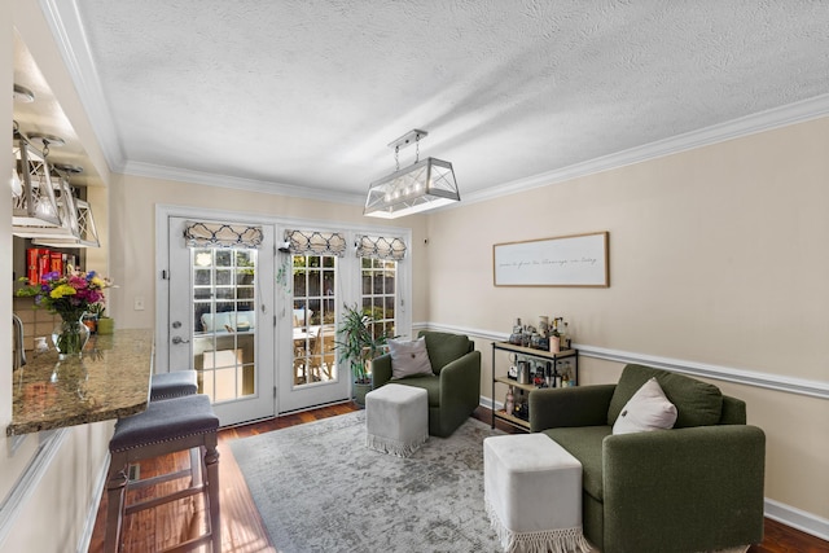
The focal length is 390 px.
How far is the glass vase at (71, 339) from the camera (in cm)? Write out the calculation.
Opposite edges: (52, 335), (89, 335)
Real span ≈ 17.8 cm
Span in the image = 89 − 52 = 37 px
Depth = focal length × real span / span in the image = 390 × 17.8 / 37 = 187.6 cm
